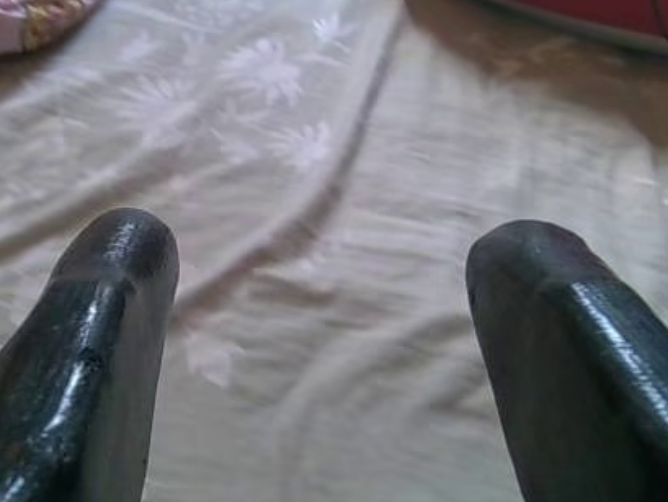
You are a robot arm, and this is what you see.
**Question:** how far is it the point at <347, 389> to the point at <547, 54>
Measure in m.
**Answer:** 0.453 meters.

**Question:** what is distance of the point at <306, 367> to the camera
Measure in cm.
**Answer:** 41.4 centimeters.

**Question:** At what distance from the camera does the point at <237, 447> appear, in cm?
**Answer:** 37.4 centimeters.

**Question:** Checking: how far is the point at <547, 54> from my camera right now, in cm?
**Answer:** 69.0 centimeters.

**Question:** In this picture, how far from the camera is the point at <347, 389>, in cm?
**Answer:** 41.0 centimeters.

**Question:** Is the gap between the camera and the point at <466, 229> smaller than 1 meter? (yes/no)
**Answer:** Yes.

